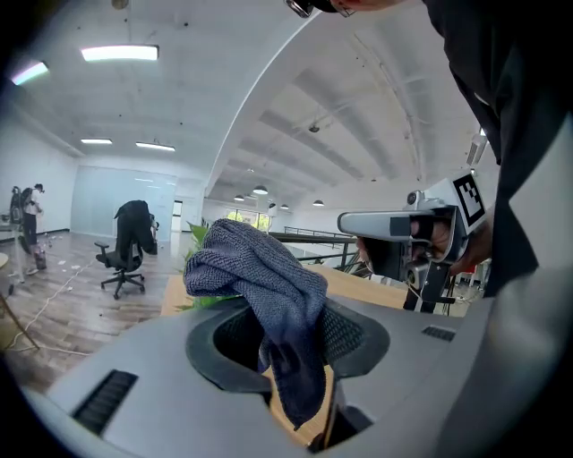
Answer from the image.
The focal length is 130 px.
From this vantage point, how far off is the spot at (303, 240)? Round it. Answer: 142 centimetres
